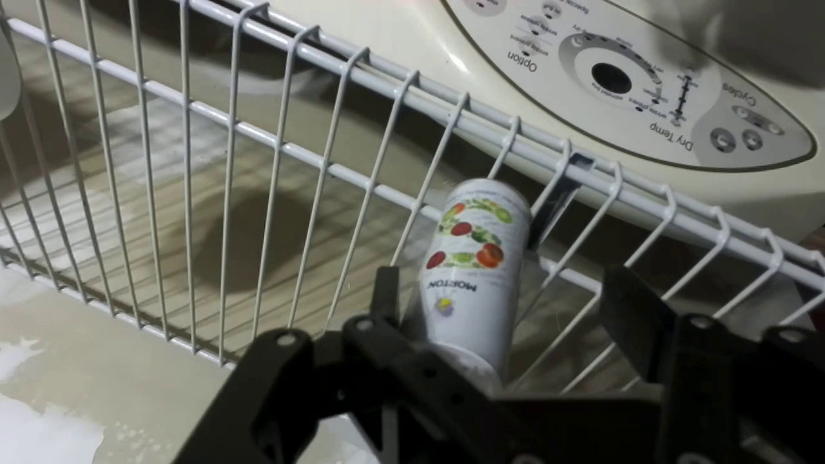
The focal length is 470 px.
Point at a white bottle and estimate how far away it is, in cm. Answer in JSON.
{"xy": [477, 283], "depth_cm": 16.8}
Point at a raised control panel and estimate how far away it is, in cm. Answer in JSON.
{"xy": [644, 84], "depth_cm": 37.3}
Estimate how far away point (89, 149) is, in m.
0.550
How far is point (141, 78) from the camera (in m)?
0.231
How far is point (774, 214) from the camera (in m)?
0.385
